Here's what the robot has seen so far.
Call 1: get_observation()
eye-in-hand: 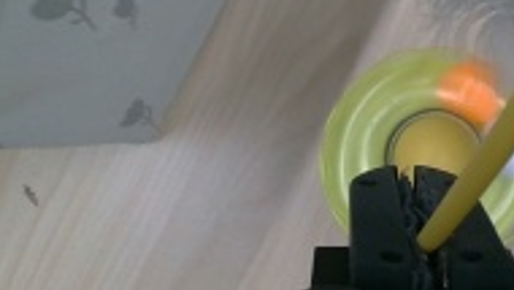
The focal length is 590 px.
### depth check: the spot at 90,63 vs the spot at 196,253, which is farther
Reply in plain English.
From the camera's viewpoint, the farther of the spot at 90,63 and the spot at 196,253 is the spot at 196,253.

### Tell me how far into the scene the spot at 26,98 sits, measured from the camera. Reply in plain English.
The distance between the lens and the spot at 26,98 is 25.4 cm.

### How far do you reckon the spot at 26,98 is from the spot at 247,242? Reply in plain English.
In the real scene, the spot at 26,98 and the spot at 247,242 are separated by 16.0 cm, point to point.

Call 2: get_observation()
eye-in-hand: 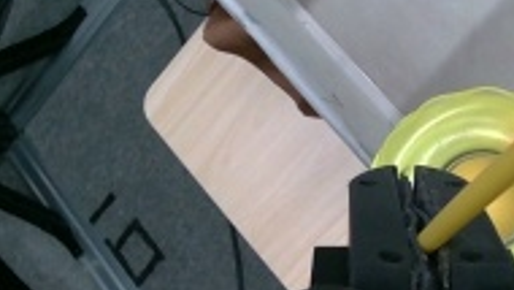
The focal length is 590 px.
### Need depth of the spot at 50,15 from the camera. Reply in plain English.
In camera coordinates, the spot at 50,15 has a depth of 153.4 cm.

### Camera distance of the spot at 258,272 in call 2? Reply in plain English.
As far as I can tell, the spot at 258,272 in call 2 is 124.4 cm from the camera.

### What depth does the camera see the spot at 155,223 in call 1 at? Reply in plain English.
Looking through the camera, the spot at 155,223 in call 1 is about 38.4 cm away.

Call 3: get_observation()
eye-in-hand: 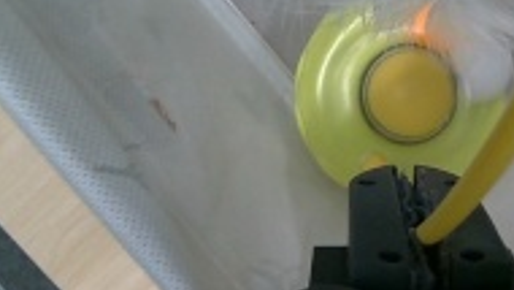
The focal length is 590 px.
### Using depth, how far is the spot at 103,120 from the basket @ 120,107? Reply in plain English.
The spot at 103,120 and the basket @ 120,107 are 1.3 cm apart.

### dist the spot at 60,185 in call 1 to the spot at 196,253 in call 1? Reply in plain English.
Straight-line distance, the spot at 60,185 in call 1 to the spot at 196,253 in call 1: 10.2 cm.

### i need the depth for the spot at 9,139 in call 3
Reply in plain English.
The z-distance from the camera to the spot at 9,139 in call 3 is 35.7 cm.

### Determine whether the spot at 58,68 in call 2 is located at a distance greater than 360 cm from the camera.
nope

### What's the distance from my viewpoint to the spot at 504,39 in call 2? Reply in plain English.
The photo places the spot at 504,39 in call 2 at a depth of 45.7 cm.

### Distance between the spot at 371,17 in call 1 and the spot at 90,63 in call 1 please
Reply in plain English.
The straight-line distance between the spot at 371,17 in call 1 and the spot at 90,63 in call 1 is 15.3 cm.

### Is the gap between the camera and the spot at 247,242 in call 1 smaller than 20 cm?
nope

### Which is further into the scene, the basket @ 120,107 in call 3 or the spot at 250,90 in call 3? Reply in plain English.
Out of the basket @ 120,107 in call 3 and the spot at 250,90 in call 3, the one further from the camera is the spot at 250,90 in call 3.

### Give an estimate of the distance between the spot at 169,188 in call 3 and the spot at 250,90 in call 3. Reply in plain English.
The spot at 250,90 in call 3 lies at a distance from the spot at 169,188 in call 3 of about 12.5 cm.

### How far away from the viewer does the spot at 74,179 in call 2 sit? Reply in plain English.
The distance from the camera to the spot at 74,179 in call 2 is 149.1 cm.

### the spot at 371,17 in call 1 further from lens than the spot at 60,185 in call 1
nope

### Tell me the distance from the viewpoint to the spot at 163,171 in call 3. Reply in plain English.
The camera is separated from the spot at 163,171 in call 3 by 14.2 cm.

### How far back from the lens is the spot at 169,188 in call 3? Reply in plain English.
The distance between the lens and the spot at 169,188 in call 3 is 13.7 cm.

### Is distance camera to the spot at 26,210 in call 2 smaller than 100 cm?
nope

